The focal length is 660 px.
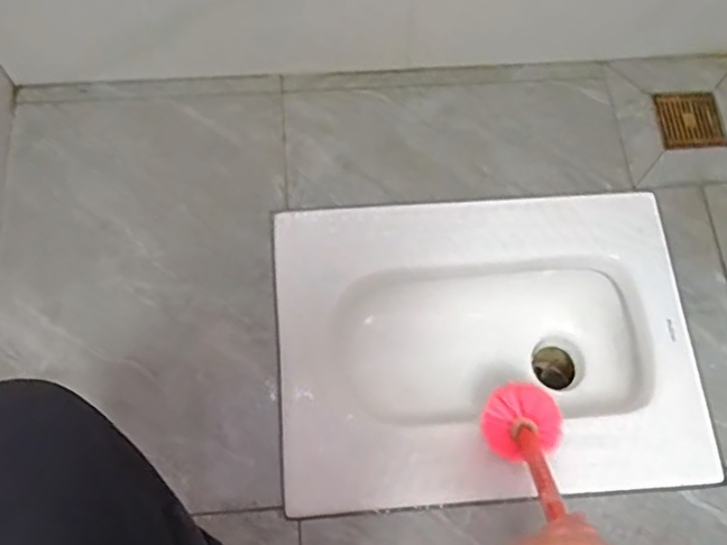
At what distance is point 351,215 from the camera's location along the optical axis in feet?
3.107

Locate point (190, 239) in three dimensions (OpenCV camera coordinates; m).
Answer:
(-0.236, -0.043, 0.927)

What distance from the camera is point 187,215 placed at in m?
0.946

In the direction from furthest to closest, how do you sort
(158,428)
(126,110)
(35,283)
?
(126,110) > (35,283) > (158,428)

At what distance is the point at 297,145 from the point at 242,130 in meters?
0.085

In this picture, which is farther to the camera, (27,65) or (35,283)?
(27,65)

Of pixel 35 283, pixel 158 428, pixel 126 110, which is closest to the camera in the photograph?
pixel 158 428

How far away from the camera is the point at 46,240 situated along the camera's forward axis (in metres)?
0.914

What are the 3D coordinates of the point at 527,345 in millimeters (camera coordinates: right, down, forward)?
(250, 112, 992)

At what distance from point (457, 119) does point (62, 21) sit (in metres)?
0.587

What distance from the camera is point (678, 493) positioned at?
773 millimetres

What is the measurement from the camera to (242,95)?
103.0 cm

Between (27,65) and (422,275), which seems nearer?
(422,275)

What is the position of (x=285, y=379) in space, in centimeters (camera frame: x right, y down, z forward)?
(-9.9, 13.8, 84.3)

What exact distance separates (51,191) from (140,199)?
0.390 feet

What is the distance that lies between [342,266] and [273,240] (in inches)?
3.99

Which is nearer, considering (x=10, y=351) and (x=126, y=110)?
(x=10, y=351)

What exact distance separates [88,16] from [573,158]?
2.416 feet

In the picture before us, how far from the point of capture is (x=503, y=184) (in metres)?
0.958

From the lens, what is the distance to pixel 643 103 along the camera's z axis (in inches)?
40.29

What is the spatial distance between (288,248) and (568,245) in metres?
0.386

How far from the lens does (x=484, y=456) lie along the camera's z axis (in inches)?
32.15

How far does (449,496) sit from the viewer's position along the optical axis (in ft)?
2.639
